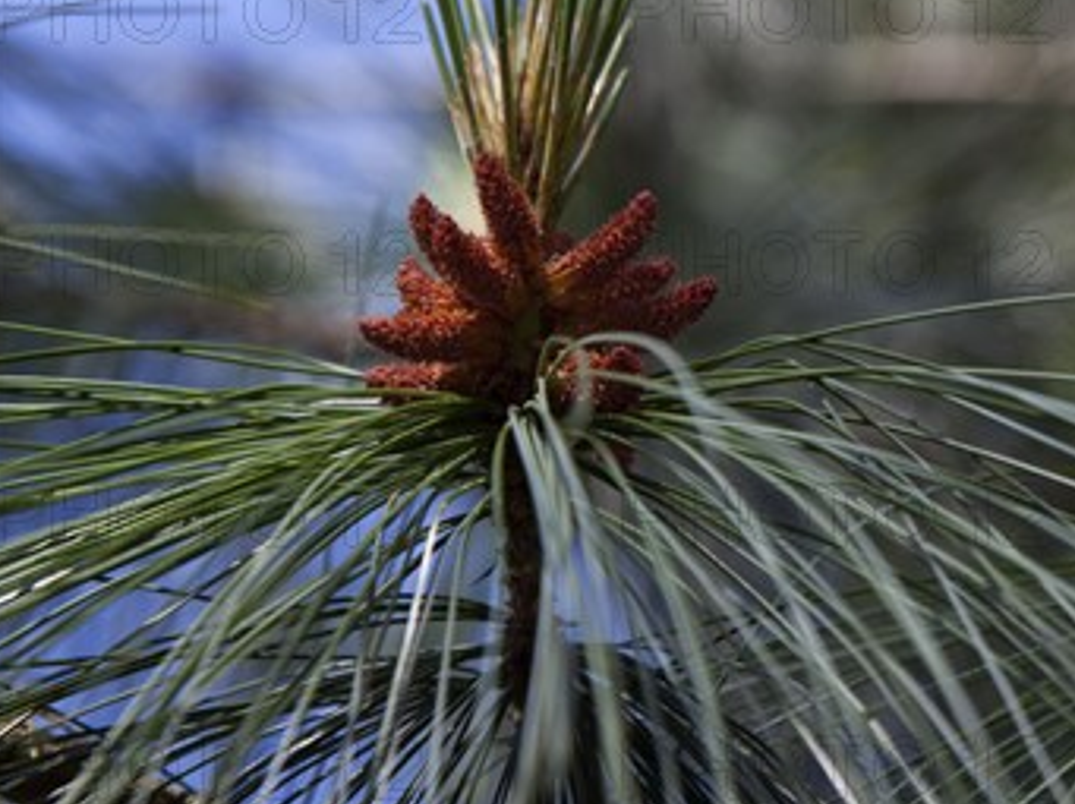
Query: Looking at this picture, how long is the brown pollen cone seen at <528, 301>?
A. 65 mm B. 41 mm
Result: A
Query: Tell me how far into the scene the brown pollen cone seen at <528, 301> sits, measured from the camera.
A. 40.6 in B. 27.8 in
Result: B
